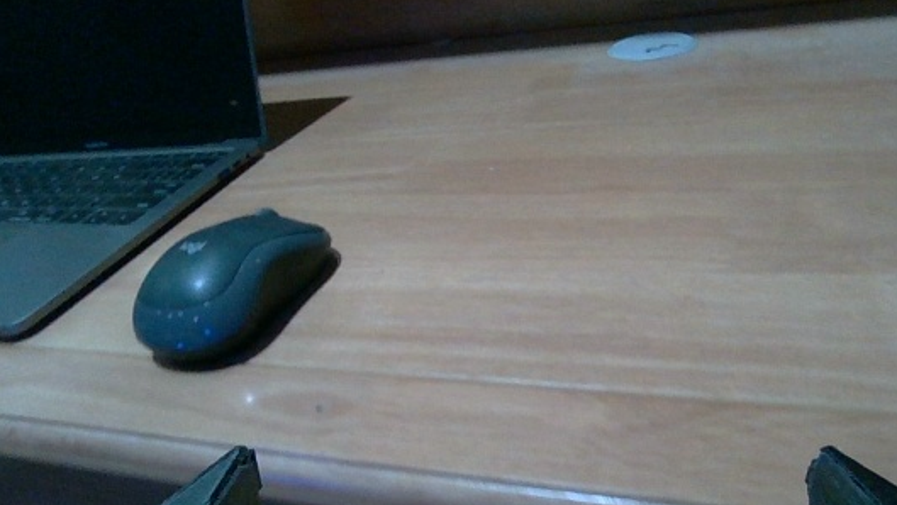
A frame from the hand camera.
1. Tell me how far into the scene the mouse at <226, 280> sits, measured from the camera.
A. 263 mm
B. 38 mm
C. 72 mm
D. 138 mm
A. 263 mm
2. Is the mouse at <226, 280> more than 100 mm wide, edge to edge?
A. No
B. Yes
A. No
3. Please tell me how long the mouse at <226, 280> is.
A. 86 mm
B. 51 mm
A. 86 mm
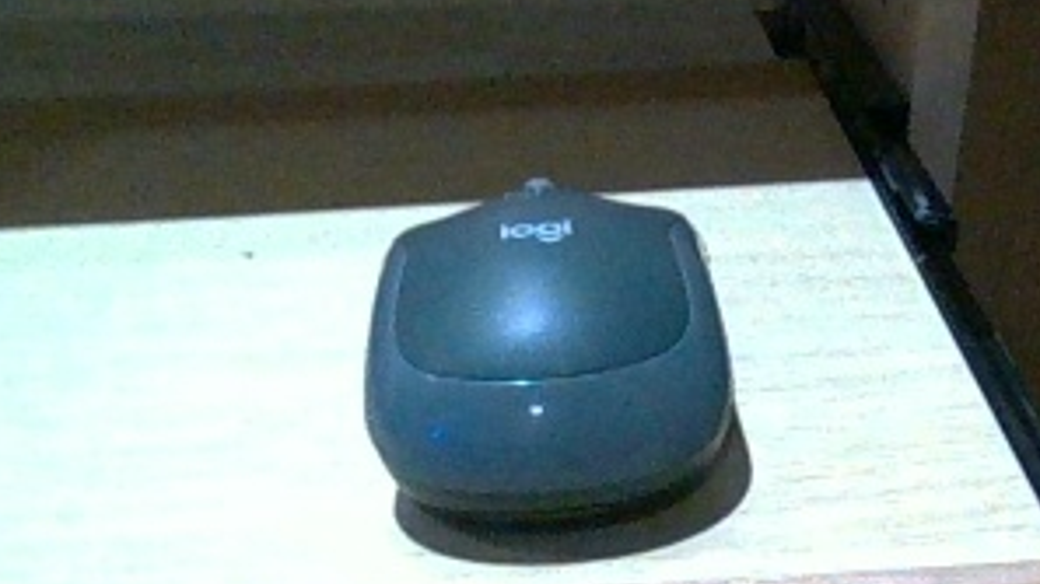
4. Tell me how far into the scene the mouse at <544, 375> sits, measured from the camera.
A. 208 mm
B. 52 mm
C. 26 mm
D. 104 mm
A. 208 mm
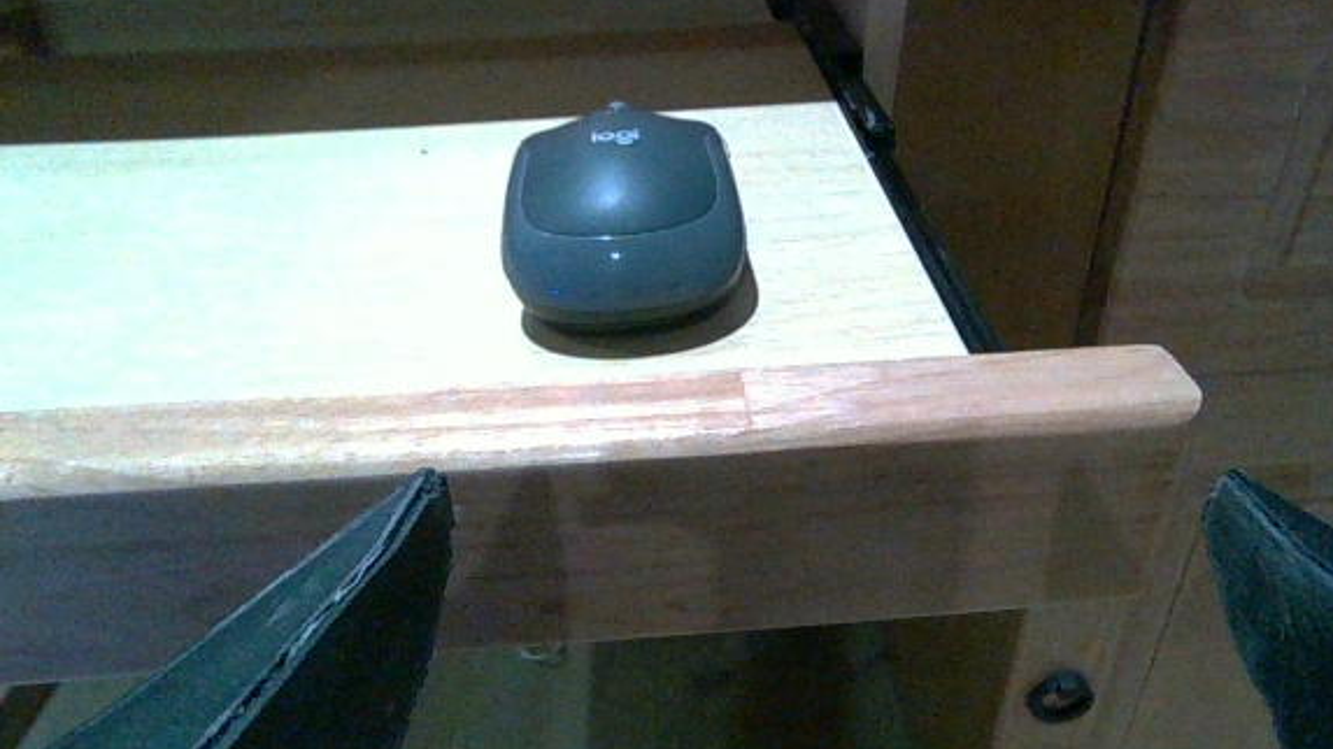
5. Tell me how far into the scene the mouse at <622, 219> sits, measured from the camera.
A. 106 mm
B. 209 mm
B. 209 mm
